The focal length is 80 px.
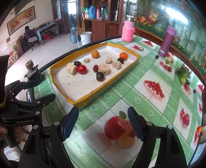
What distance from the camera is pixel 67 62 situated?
0.904ft

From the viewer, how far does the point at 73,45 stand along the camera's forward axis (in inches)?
77.66

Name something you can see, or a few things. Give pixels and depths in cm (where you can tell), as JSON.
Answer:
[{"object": "red tomato", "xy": [82, 69], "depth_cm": 24.4}, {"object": "green vegetable", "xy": [183, 76]}]

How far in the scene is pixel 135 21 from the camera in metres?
0.897

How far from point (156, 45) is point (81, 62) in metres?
0.558

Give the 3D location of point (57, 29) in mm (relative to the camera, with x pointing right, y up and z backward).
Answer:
(-2081, 2582, -2510)

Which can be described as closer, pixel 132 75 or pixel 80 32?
pixel 132 75

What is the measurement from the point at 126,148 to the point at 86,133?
10.0 centimetres

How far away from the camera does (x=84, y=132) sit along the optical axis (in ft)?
0.514

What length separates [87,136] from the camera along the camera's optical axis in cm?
15.1

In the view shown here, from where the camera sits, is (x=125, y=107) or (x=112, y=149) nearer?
(x=112, y=149)

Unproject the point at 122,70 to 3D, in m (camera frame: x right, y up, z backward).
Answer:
(0.056, 0.042, -0.208)

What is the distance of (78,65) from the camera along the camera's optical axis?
26.6 centimetres

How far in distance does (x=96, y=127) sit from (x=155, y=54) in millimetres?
491

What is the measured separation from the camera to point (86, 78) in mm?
250

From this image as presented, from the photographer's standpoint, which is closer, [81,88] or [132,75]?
[81,88]

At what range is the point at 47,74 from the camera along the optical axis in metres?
0.261

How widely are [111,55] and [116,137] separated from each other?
31.0 cm
